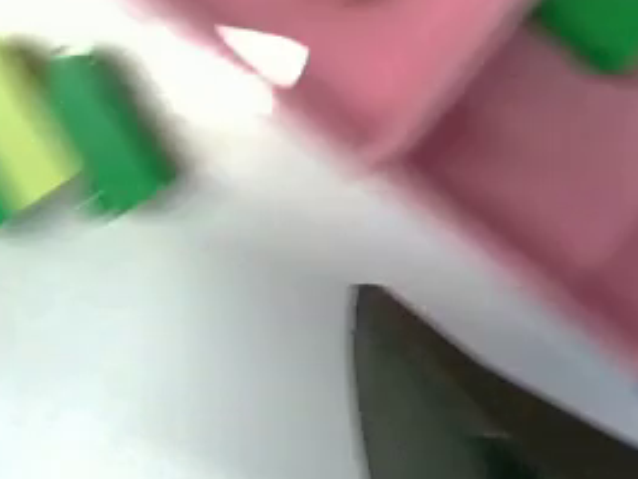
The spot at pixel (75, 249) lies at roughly 0.285 meters from the camera.
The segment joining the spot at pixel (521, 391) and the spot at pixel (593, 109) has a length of 0.187 meters.
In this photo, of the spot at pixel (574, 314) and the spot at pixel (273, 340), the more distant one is the spot at pixel (273, 340).
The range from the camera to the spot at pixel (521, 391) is 0.104 meters.
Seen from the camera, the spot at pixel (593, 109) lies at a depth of 0.274 meters.
